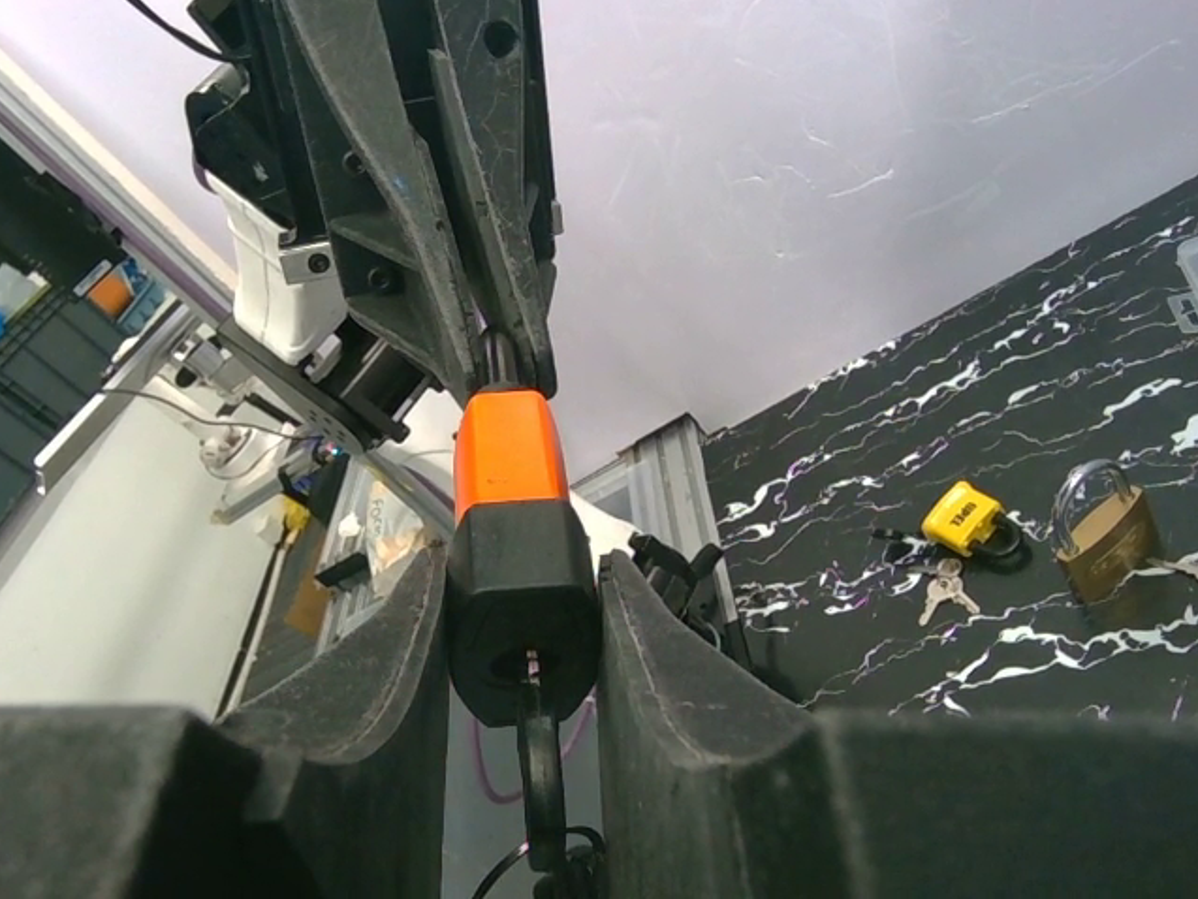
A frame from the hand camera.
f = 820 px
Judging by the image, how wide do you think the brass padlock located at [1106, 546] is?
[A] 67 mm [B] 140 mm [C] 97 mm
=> A
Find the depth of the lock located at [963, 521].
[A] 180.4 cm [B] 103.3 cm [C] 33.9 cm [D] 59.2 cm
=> D
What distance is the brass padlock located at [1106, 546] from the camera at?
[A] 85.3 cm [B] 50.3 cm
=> B
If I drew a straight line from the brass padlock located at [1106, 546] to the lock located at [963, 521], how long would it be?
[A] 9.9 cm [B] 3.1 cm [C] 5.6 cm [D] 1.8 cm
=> A
